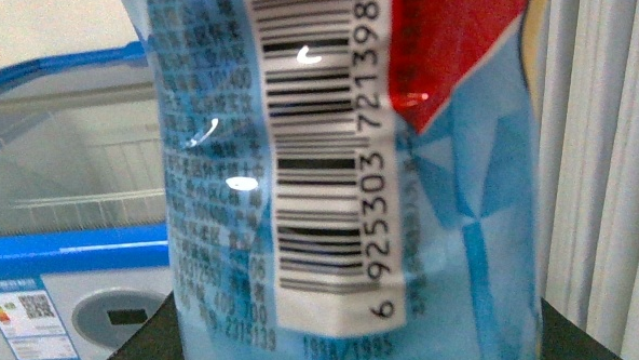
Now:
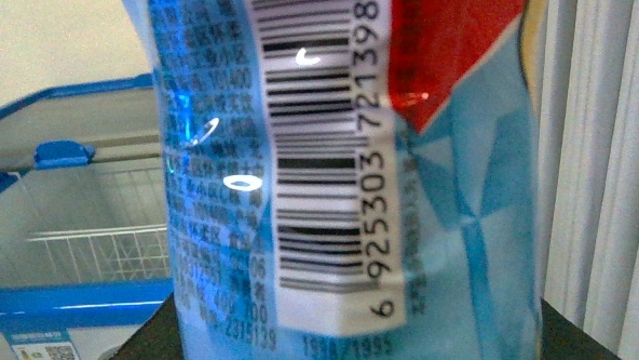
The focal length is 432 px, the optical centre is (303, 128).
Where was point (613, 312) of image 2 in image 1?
[612, 313]
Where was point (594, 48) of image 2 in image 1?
[593, 48]
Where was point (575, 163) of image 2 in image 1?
[575, 164]
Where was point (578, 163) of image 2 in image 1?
[577, 164]
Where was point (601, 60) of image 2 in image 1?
[601, 60]
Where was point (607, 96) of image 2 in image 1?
[606, 97]
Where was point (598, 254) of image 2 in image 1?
[597, 255]
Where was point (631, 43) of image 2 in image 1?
[631, 44]
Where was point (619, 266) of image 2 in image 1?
[618, 267]
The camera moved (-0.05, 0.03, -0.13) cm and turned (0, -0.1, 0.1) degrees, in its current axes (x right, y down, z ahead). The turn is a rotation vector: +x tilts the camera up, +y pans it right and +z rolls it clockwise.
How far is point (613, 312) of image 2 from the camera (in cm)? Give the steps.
In image 1: (612, 313)
Lens distortion: small
Corrected for the turn = (612, 313) rotated by (0, 0.1, -0.1) degrees = (613, 313)
Disparity in y = 313 - 312 = 1 px, too small to triangulate
Depth ~ 45.4 cm
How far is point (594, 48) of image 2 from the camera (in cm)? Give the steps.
In image 1: (593, 48)
Lens distortion: small
Corrected for the turn = (593, 48) rotated by (0, 0.1, -0.1) degrees = (594, 47)
Disparity in y = 47 - 48 = -1 px, too small to triangulate
Depth ~ 39.5 cm
